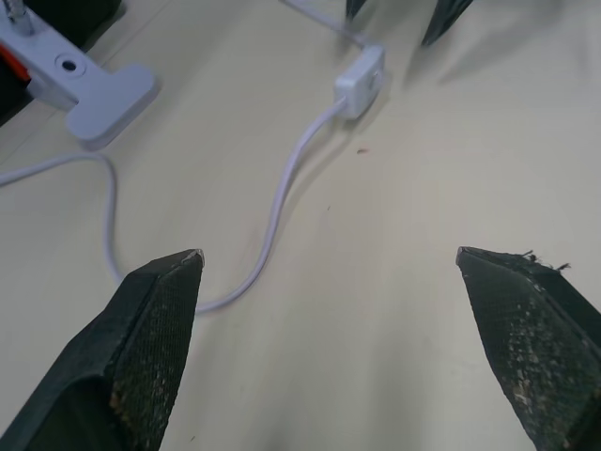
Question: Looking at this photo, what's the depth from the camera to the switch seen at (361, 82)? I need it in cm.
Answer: about 21.9 cm

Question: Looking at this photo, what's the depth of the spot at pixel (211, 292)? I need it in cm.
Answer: about 20.1 cm

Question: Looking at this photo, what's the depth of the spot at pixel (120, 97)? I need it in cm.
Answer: about 27.1 cm

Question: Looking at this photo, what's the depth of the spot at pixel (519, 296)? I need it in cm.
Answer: about 7.5 cm

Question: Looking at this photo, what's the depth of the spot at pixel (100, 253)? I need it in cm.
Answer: about 21.7 cm

